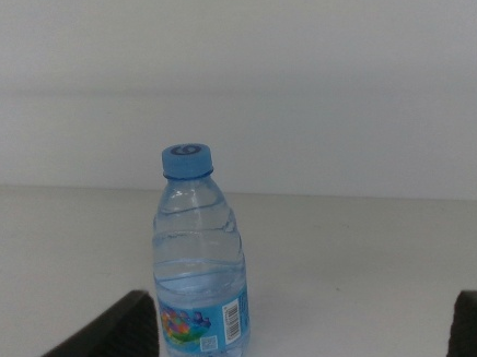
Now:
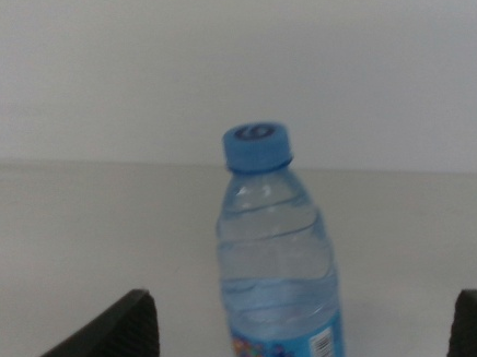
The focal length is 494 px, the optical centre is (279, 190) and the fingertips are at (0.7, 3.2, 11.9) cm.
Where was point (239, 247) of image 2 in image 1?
[170, 236]
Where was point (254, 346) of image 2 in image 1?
[179, 315]
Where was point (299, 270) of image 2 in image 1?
[217, 254]
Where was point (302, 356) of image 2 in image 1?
[216, 321]
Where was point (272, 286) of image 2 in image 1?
[195, 267]
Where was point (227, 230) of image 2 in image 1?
[161, 225]
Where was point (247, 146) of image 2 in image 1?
[180, 160]
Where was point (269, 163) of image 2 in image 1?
[196, 172]
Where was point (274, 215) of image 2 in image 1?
[198, 214]
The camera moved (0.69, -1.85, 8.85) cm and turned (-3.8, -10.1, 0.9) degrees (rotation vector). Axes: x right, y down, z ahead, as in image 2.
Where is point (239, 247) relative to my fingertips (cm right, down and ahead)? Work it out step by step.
Match in image 1: (170, 236)
Lens distortion: small
With the camera's turn undone = (170, 236) rotated by (3.8, 10.1, -0.9) degrees = (260, 203)
Shift in y = 203 - 247 = -44 px
Pixels from centre = 203 - 190 = 13 px
Depth = (focal length * move down - pixels from centre * move ahead) / shift = (494 * (-1.85) - 13 * 8.85) / (-44) = (-913.9 - 115.05) / (-44) = -1028.95 / (-44) = 23.4 cm
Right of the camera = (x - centre x) * depth / focal length = (239 - 279) * 23.4 / 494 = -1.9 cm
Down from the camera = (y - centre y) * depth / focal length = (247 - 190) * 23.4 / 494 = 2.7 cm
Offset = (right, down, depth) - fingertips = (-1.9, 2.7, 23.4) - (0.7, 3.2, 11.9) = (-2.6, -0.5, 11.5) cm
Between the fingers? no
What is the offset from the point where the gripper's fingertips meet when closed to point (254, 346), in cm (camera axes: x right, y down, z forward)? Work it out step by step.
Match in image 1: (179, 315)
Lens distortion: small
With the camera's turn undone = (179, 315) rotated by (3.8, 10.1, -0.9) degrees = (270, 279)
Shift in y = 279 - 346 = -67 px
Pixels from centre = 279 - 190 = 89 px
Depth = (focal length * move down - pixels from centre * move ahead) / shift = (494 * (-1.85) - 89 * 8.85) / (-67) = (-913.9 - 787.65) / (-67) = -1701.55 / (-67) = 25.4 cm
Right of the camera = (x - centre x) * depth / focal length = (254 - 279) * 25.4 / 494 = -1.3 cm
Down from the camera = (y - centre y) * depth / focal length = (346 - 190) * 25.4 / 494 = 8.0 cm
Offset = (right, down, depth) - fingertips = (-1.3, 8.0, 25.4) - (0.7, 3.2, 11.9) = (-2.0, 4.8, 13.5) cm
Between the fingers? no
